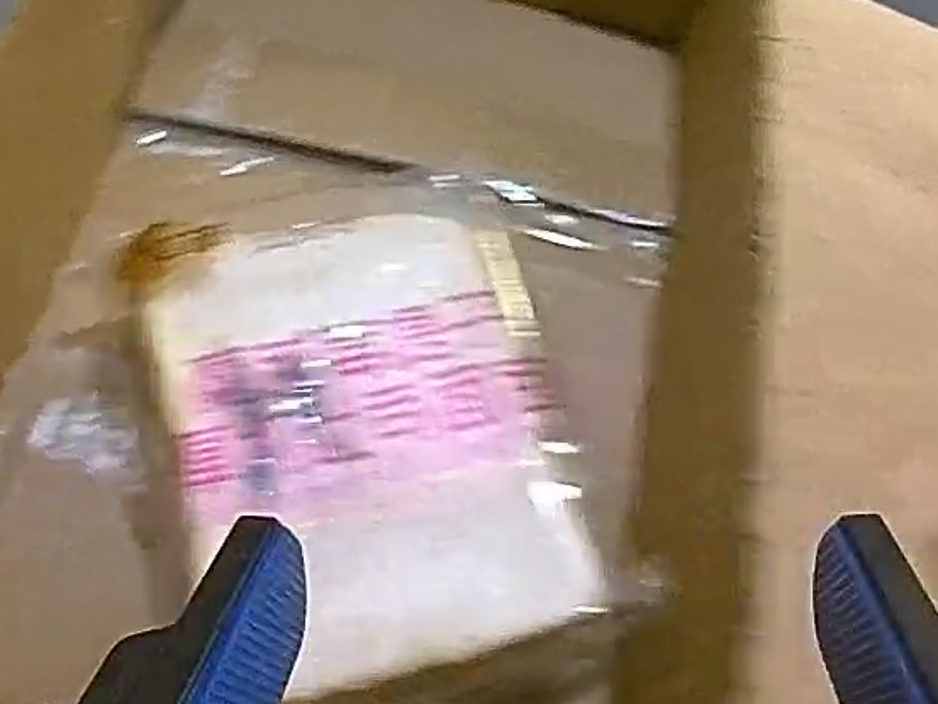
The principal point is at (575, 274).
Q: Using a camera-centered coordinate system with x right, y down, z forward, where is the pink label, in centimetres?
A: -4.5, 2.9, 19.8
